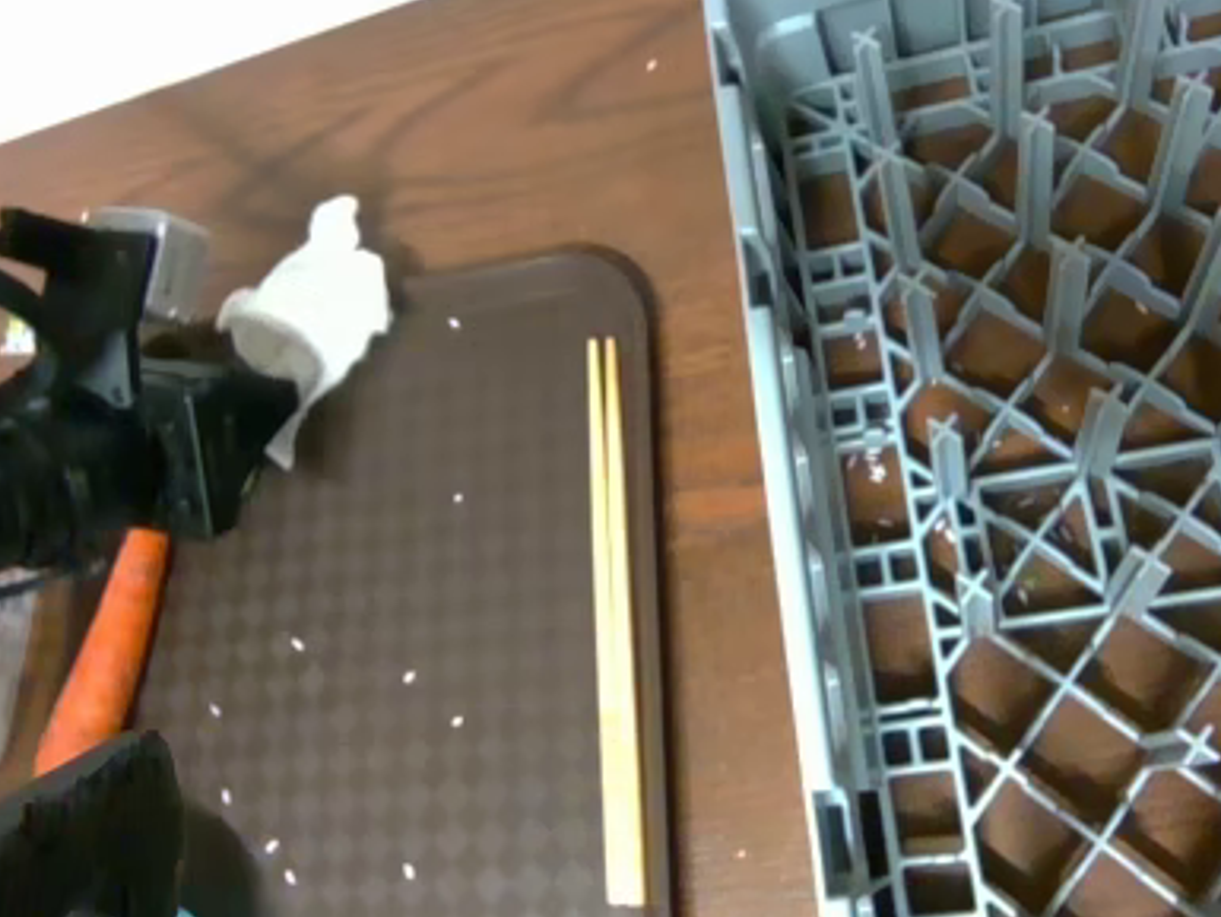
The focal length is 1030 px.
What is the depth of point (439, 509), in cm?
47.1
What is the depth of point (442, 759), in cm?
43.3
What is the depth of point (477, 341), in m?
0.495
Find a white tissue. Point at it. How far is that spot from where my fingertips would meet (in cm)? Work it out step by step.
Where the fingertips would meet: at (717, 813), depth ≈ 9.5 cm
White tissue: at (302, 325), depth ≈ 49.8 cm
Forward = object depth - fingertip depth = 49.8 - 9.5 = 40.3 cm
Right of the fingertips ≈ -20.2 cm
Down from the fingertips ≈ -8.8 cm
Total distance = √(forward² + right² + down²) = √(40.3² + (-20.2)² + (-8.8)²) = 45.9 cm
